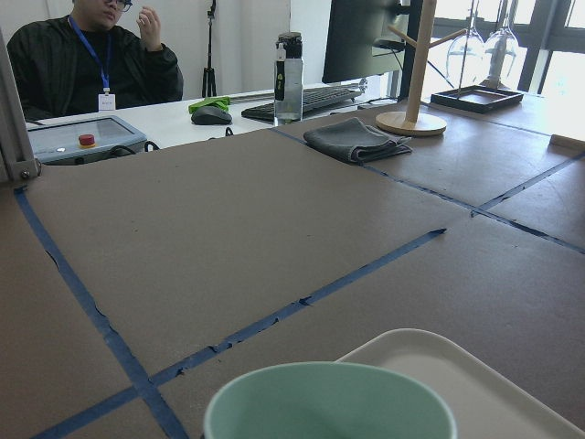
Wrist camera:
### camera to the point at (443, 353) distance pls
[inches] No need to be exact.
11 inches

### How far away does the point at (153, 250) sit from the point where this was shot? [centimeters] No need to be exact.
39 centimeters

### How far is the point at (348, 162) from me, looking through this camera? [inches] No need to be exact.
24 inches

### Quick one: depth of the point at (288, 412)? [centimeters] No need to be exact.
18 centimeters

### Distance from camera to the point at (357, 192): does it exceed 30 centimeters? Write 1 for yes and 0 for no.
1

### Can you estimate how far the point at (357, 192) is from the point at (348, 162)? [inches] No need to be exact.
4 inches

